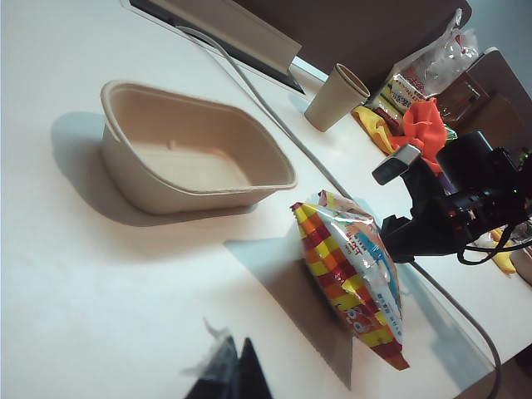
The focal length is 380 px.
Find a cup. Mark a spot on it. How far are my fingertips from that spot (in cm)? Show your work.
Where the fingertips would meet: pixel (236, 351), depth ≈ 9.5 cm
Cup: pixel (334, 97), depth ≈ 64.6 cm
Forward = object depth - fingertip depth = 64.6 - 9.5 = 55.1 cm
Right of the fingertips ≈ 11.4 cm
Down from the fingertips ≈ -21.4 cm
Total distance = √(forward² + right² + down²) = √(55.1² + 11.4² + (-21.4)²) = 60.2 cm
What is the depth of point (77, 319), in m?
0.203
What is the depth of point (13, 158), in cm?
24.3
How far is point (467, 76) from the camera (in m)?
1.031
